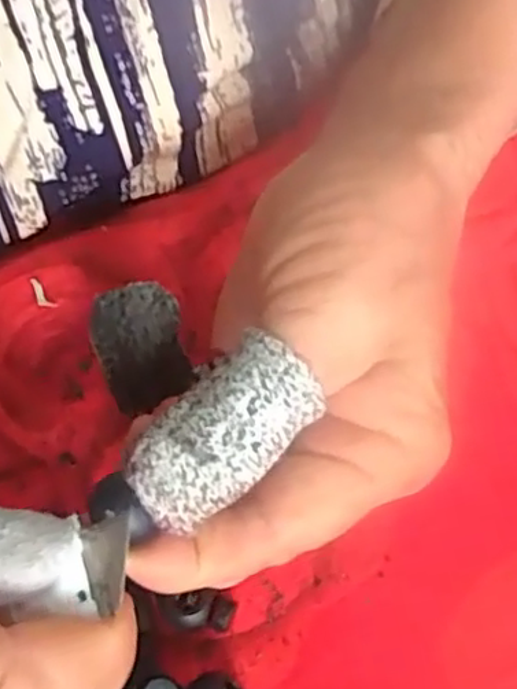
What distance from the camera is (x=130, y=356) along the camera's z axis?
191mm

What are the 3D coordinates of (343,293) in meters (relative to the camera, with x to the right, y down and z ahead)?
(0.017, -0.009, 0.164)

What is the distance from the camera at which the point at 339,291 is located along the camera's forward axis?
0.538 ft

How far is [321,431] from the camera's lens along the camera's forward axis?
175mm

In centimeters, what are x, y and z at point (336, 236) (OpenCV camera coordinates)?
(1.6, -2.0, 16.9)

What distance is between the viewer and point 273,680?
188mm

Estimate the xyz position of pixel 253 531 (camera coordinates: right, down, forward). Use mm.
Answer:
(-1, 41, 167)

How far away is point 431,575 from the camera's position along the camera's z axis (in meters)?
0.201

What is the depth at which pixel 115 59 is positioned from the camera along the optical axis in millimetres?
224

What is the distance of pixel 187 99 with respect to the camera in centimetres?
23.8

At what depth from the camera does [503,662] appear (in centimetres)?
18.6

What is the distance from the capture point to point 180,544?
0.162 metres
